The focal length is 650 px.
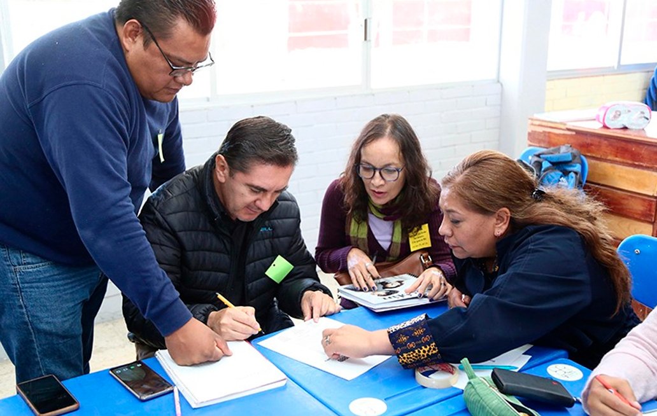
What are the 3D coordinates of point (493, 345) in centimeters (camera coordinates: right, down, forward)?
(38, 32, 150)

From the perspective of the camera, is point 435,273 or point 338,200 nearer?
point 435,273

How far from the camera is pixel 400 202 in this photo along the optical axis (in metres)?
2.34

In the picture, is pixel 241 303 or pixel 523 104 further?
pixel 523 104

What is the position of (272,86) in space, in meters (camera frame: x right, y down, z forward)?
(-0.34, -0.73, 3.94)

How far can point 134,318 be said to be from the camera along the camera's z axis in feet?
5.98

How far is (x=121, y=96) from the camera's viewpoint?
1514 millimetres

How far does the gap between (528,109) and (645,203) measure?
207 centimetres

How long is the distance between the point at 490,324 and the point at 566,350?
0.27 m

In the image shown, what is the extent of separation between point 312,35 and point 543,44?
1.83 m

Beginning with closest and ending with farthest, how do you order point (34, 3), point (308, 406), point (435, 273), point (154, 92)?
point (308, 406), point (154, 92), point (435, 273), point (34, 3)

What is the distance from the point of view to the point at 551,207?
1.69m

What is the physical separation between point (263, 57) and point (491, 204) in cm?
248

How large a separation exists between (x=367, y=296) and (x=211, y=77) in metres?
2.09

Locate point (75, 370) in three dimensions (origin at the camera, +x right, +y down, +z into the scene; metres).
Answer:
(-0.73, 0.47, 1.88)

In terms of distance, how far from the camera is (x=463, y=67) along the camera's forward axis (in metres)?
4.81

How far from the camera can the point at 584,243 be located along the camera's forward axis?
5.34 feet

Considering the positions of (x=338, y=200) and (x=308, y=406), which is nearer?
(x=308, y=406)

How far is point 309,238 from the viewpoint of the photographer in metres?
4.14

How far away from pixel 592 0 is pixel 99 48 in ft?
16.9

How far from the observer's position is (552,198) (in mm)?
1745

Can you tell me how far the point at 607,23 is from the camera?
227 inches

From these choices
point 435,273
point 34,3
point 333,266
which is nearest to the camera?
point 435,273
